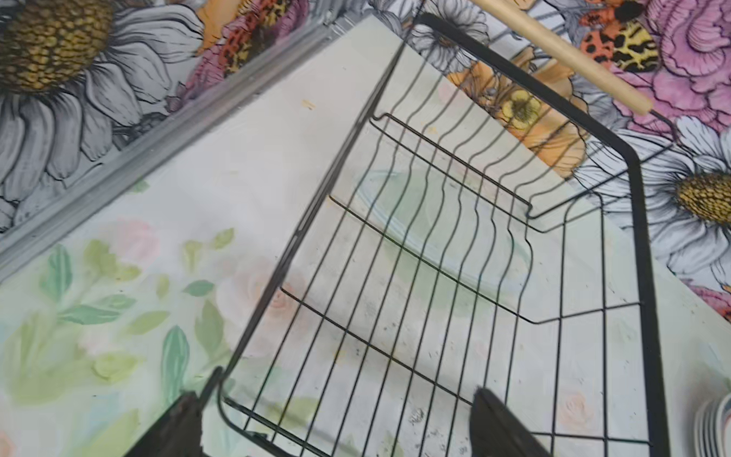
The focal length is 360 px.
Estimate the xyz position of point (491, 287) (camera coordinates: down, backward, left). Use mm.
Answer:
(68, -491, -160)

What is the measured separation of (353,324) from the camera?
0.399 metres

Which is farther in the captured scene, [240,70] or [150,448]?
[240,70]

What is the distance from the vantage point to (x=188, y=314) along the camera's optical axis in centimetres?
33.9

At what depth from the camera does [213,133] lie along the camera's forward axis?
0.420 metres

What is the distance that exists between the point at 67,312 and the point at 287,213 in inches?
8.66

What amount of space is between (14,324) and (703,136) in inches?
31.20

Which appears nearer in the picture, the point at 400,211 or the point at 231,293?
the point at 231,293

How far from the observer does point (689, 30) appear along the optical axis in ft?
1.476

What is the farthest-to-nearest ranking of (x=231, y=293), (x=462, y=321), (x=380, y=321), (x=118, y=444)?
1. (x=462, y=321)
2. (x=380, y=321)
3. (x=231, y=293)
4. (x=118, y=444)

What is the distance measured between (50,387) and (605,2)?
69.8cm

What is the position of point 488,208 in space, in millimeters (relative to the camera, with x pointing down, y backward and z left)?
(-30, -548, -176)

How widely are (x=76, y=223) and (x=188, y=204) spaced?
0.102 m

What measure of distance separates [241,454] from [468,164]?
0.445m

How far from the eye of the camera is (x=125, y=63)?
33.2 centimetres

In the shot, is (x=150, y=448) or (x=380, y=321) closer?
(x=150, y=448)

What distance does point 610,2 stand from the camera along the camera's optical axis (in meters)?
0.466

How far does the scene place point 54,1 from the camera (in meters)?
0.240

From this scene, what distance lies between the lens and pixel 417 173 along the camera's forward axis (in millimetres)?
521

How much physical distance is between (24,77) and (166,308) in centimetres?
20.9

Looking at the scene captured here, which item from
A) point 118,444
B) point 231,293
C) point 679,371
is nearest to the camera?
point 118,444

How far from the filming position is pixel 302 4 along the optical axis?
565mm

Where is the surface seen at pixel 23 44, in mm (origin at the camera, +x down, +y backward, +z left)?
(-125, -240, 250)
